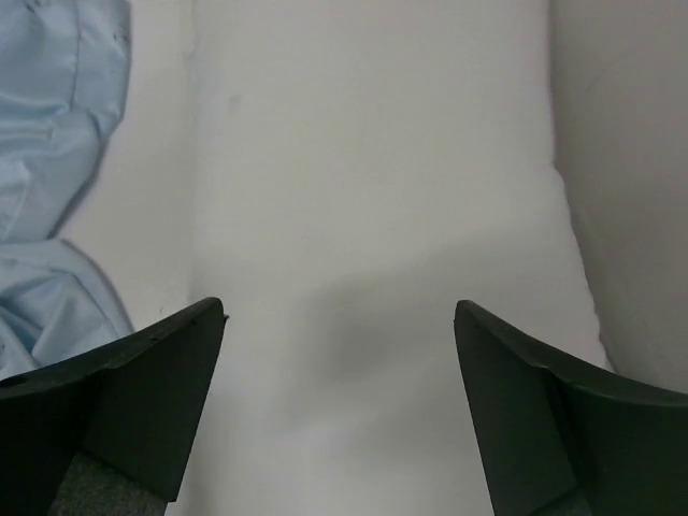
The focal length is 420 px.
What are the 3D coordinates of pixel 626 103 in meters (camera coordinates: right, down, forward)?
(0.234, -0.130, 0.358)

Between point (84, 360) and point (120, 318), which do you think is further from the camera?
point (120, 318)

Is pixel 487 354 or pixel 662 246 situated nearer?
pixel 487 354

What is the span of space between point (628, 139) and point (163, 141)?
44.8 cm

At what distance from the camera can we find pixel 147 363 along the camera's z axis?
9.6 cm

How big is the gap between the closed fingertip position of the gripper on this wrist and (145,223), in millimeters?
347

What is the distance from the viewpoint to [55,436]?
6.7 cm

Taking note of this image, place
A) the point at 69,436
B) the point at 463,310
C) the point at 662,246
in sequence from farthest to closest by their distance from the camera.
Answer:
the point at 662,246 → the point at 463,310 → the point at 69,436

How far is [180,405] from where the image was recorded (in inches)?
4.48

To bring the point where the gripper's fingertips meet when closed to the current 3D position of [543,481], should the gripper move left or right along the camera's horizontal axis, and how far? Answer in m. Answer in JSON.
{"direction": "right", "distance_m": 0.042}

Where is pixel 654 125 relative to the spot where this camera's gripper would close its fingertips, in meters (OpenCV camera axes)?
(0.251, -0.125, 0.191)

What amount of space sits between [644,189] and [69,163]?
55.4cm

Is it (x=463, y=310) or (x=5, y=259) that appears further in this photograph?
(x=5, y=259)

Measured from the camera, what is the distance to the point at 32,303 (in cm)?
39.6

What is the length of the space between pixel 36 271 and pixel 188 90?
0.775 feet

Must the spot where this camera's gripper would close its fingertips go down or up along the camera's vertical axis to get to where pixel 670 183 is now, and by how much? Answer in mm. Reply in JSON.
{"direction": "up", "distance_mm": 78}

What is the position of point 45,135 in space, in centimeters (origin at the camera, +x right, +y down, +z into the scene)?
(-31.8, -12.3, 43.1)

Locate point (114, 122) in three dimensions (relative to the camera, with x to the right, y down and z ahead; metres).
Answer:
(-0.251, -0.139, 0.438)

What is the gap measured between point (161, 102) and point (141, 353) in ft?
1.40

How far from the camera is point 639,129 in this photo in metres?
0.35

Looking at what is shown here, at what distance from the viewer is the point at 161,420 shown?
0.10 metres

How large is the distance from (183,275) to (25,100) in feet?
0.83

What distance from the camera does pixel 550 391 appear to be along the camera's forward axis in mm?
78

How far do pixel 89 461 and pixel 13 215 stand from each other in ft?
1.48

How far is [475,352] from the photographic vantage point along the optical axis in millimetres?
125

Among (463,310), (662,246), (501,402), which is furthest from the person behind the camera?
(662,246)

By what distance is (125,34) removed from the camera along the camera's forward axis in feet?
1.50
